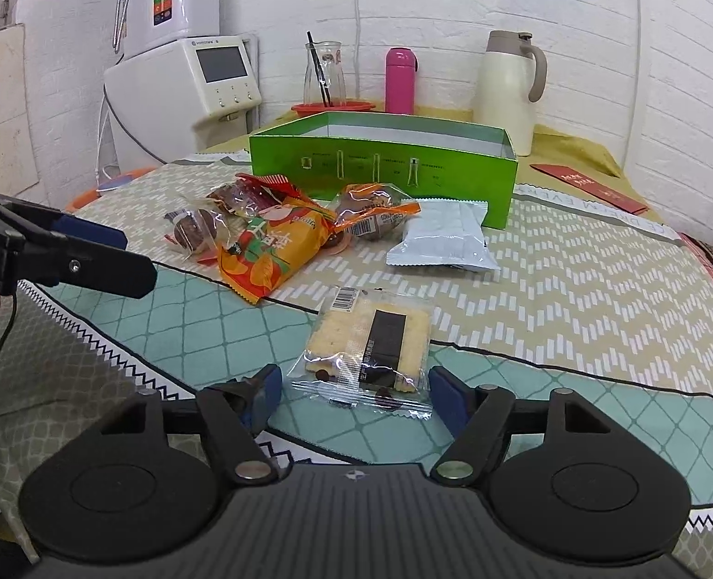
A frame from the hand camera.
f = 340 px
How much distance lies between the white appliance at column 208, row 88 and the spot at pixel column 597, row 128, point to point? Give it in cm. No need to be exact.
90 cm.
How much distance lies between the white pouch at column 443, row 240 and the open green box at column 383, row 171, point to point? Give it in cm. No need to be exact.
11 cm.
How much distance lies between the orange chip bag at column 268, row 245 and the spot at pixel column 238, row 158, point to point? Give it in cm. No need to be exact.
36 cm.
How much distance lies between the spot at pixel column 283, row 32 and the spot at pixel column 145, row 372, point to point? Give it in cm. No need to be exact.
90 cm.
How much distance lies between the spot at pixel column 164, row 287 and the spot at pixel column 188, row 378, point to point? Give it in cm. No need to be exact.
10 cm.
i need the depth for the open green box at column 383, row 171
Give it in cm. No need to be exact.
31 cm.
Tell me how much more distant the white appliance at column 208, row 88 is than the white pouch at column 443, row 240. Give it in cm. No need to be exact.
41 cm.
